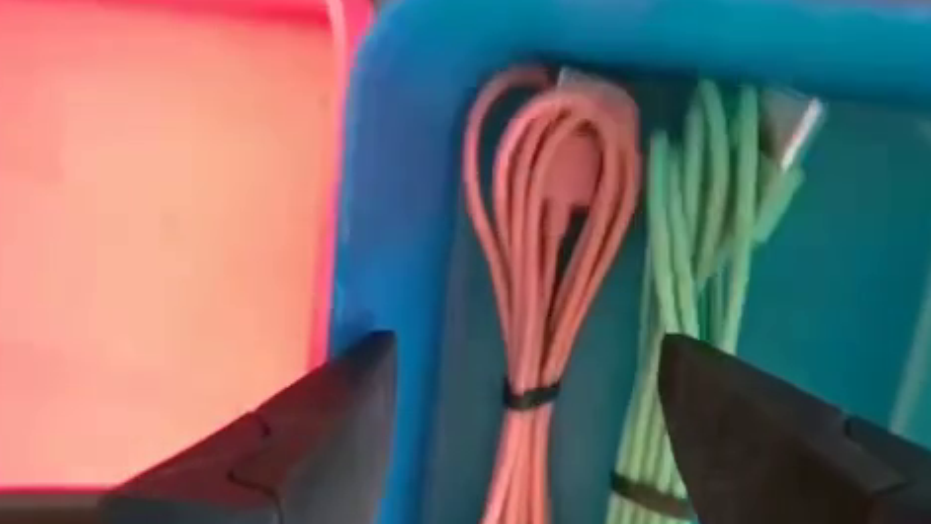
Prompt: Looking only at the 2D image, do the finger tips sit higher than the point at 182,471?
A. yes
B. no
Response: A.

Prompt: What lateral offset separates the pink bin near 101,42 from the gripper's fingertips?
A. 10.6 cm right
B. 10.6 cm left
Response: B.

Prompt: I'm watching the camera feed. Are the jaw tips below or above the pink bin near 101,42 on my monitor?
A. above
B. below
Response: B.

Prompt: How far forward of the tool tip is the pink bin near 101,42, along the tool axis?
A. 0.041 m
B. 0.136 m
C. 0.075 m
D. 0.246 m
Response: C.

